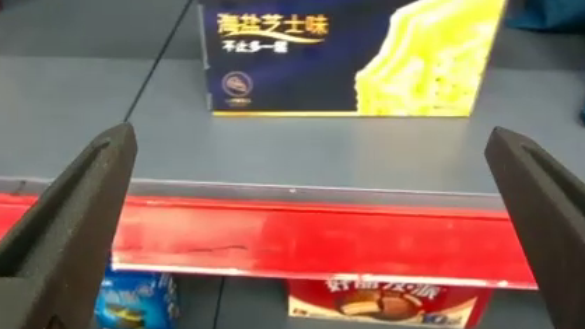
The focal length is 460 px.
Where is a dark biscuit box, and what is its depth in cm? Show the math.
Position in the image: (357, 21)
Endpoints: (199, 10), (504, 10)
Size in pixels = 504 - 199 = 305 px
Real size ~ 17.3 cm
Distance = focal length * real size / size in pixels = 460 * 17.3 / 305 = 26.1 cm
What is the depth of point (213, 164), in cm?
26.6
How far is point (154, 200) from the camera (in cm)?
25.3
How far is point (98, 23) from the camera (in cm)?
41.1
